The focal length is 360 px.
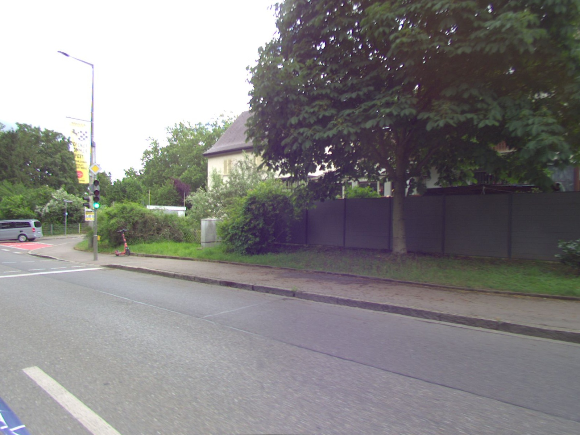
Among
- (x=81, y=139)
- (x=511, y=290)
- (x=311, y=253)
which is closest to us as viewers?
(x=511, y=290)

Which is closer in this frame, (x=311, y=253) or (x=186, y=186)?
(x=311, y=253)

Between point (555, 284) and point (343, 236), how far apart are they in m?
7.43

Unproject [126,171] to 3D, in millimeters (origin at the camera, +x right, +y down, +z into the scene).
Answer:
(-34608, -9513, 74991)

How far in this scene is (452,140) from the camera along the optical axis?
30.4 feet

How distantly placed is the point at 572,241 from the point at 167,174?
235 ft

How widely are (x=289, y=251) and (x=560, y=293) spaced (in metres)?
9.17

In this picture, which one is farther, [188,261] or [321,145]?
[188,261]

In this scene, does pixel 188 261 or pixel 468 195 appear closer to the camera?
pixel 468 195

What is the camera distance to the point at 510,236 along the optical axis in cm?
1076

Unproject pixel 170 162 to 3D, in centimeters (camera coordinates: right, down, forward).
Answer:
(-2510, -1124, 7465)

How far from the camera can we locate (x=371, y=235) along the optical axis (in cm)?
1343

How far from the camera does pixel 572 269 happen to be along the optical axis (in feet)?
30.4

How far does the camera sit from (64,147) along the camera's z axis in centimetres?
5051

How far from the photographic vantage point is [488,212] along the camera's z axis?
11064mm

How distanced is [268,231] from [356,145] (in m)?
5.79

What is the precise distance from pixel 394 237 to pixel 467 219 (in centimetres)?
238

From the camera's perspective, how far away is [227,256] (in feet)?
44.2

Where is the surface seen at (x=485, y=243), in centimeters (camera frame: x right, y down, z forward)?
(585, 77, 1108)

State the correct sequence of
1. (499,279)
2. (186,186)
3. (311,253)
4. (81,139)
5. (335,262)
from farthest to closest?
(186,186) → (81,139) → (311,253) → (335,262) → (499,279)

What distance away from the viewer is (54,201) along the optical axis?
3636 cm

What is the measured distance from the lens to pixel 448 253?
1174cm

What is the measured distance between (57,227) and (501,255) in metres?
39.6
